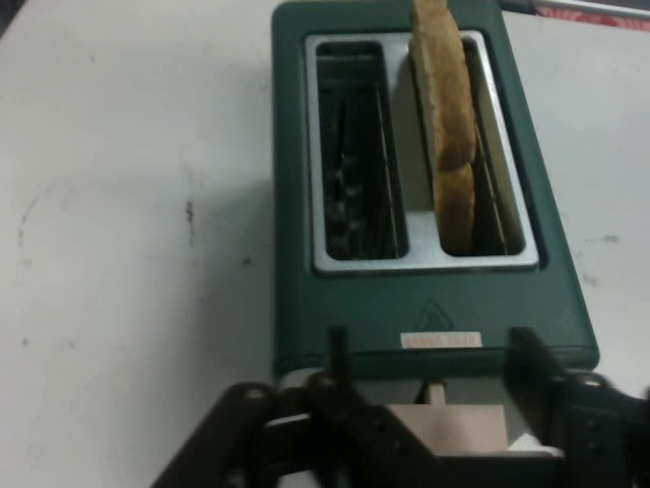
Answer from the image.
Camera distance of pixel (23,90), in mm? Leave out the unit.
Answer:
518
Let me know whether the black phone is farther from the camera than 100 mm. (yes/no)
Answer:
not in the image
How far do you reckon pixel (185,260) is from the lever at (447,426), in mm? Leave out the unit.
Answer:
256
